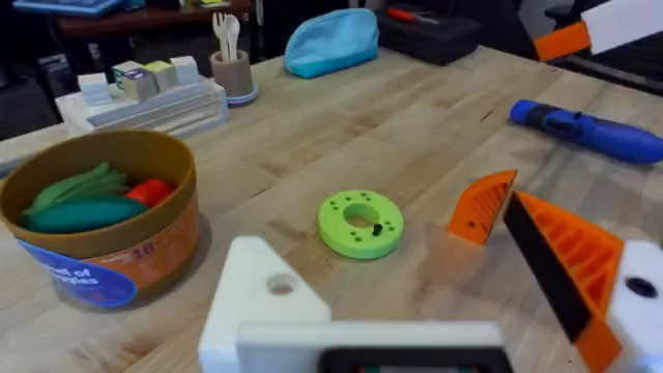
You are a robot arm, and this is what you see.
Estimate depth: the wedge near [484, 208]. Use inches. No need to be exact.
Its depth is about 15 inches.

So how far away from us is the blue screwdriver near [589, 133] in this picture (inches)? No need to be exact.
21 inches, roughly.

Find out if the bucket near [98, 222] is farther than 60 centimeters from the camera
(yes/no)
No

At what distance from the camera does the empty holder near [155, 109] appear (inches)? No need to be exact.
Looks like 20 inches.

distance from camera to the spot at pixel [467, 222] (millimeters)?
It's roughly 387 millimeters from the lens.

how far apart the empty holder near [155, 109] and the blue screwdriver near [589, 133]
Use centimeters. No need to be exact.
Straight line: 60 centimeters.

